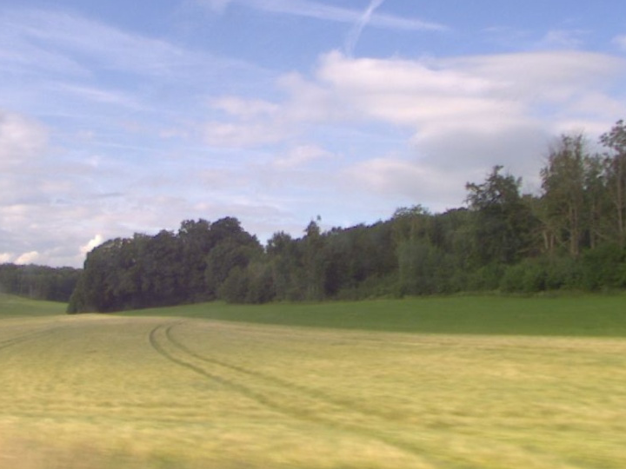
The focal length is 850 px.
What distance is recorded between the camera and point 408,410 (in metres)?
21.0

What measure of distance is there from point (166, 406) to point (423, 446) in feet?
38.2

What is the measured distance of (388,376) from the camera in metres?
31.9

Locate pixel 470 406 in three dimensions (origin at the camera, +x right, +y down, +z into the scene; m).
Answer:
(3.76, 4.06, 21.32)

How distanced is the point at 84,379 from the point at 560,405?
21721 mm

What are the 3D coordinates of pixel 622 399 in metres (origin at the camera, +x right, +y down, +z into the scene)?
(7.35, 3.85, 21.59)

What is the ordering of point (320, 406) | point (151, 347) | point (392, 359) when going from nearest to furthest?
point (320, 406) → point (392, 359) → point (151, 347)

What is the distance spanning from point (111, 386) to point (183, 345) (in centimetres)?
3338

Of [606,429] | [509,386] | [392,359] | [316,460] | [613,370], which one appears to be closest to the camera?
[316,460]

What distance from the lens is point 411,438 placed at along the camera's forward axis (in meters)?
14.9

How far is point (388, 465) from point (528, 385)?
48.9ft

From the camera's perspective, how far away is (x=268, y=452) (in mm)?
12971

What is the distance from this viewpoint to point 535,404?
21.4m

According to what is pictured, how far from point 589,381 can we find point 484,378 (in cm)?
367

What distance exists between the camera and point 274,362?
40867 mm

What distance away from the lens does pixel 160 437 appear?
49.2ft

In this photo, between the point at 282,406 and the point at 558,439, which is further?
the point at 282,406

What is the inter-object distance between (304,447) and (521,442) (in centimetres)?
379

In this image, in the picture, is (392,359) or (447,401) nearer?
(447,401)

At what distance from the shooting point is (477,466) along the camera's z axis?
41.2 ft

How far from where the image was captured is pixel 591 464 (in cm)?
1289

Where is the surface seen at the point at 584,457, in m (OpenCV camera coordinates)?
(3.94, 3.18, 13.08)

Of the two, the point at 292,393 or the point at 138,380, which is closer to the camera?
the point at 292,393
